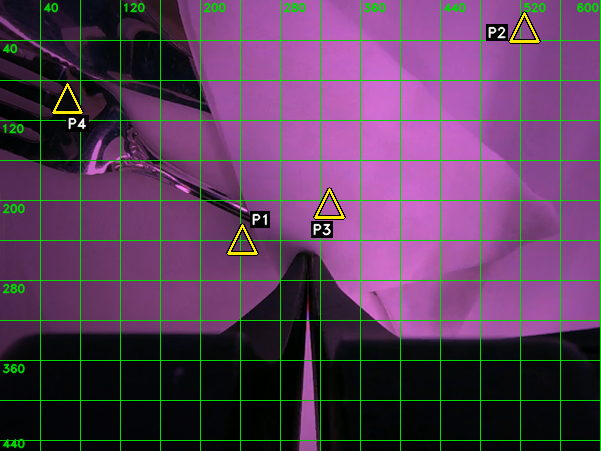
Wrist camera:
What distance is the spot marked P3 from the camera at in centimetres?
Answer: ~14.2 centimetres
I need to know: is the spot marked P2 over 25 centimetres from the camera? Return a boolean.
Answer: False
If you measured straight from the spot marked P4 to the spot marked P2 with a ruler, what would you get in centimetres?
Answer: ~15.8 centimetres
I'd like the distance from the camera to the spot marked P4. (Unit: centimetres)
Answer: ~11.3 centimetres
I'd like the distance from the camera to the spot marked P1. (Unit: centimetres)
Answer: ~14.3 centimetres
